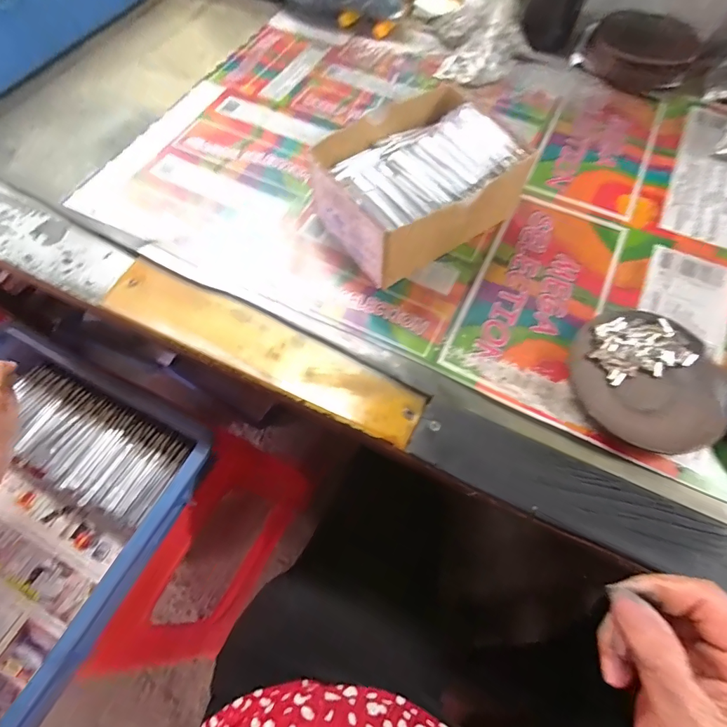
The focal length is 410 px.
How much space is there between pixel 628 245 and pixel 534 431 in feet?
0.710

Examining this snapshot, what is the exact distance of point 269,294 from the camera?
35.3cm

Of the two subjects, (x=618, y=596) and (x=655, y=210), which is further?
(x=655, y=210)

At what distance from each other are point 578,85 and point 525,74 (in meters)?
0.063

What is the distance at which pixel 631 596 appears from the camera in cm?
20.5

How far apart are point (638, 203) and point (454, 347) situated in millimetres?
259

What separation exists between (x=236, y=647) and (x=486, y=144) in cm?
54.2

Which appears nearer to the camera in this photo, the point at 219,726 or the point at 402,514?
the point at 219,726

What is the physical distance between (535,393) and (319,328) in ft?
0.594

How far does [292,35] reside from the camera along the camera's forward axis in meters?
0.526

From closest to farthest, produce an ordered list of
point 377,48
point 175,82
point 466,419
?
1. point 466,419
2. point 175,82
3. point 377,48

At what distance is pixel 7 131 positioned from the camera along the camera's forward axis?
449 mm

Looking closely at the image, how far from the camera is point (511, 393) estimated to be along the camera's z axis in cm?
31.7

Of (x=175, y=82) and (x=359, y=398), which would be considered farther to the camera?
(x=175, y=82)

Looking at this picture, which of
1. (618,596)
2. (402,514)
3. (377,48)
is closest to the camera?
(618,596)

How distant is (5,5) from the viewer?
1.437 ft

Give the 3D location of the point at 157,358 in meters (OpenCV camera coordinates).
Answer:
(-0.478, -0.012, 0.944)

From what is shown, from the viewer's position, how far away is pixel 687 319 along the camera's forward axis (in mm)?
351

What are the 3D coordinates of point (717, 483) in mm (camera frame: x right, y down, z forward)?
(252, 85, 289)

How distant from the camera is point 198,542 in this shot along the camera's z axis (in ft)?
2.839

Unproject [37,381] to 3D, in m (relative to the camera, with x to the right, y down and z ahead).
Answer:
(-0.376, 0.021, 0.470)

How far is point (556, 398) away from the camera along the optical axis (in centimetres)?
31.7

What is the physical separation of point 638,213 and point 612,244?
0.052 meters
